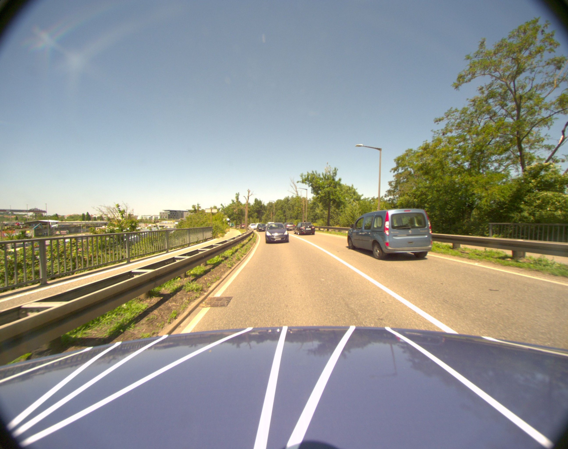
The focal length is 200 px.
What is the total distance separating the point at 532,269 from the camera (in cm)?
515

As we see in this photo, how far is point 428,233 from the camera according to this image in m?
5.78

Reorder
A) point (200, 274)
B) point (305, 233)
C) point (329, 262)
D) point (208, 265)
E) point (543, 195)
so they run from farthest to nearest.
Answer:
point (305, 233)
point (543, 195)
point (329, 262)
point (208, 265)
point (200, 274)

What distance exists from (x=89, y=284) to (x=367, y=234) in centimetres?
870

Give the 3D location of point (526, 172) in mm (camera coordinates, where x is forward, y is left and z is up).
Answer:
(9372, -11343, 2524)

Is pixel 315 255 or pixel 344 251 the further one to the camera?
pixel 344 251

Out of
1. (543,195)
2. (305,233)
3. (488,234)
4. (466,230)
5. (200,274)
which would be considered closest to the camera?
(200,274)

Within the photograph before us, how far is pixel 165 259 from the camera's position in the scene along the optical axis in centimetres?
795

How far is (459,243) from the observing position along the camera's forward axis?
731 centimetres

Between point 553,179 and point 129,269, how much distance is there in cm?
1660

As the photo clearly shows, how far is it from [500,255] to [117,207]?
20226 mm

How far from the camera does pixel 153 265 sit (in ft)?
22.7

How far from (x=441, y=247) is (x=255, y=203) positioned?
66.3 meters

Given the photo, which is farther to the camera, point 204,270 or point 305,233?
point 305,233

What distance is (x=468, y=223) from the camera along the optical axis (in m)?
12.0

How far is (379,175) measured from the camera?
19954mm

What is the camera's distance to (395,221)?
6043 millimetres

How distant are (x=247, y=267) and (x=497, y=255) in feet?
27.6

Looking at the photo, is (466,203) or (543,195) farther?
(466,203)

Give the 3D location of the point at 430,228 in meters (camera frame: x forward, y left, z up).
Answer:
(6.41, -4.66, -0.05)

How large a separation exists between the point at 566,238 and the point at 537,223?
169 cm

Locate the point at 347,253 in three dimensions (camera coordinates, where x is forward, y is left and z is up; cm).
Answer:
(942, -297, -127)

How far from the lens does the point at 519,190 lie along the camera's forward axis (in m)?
8.85
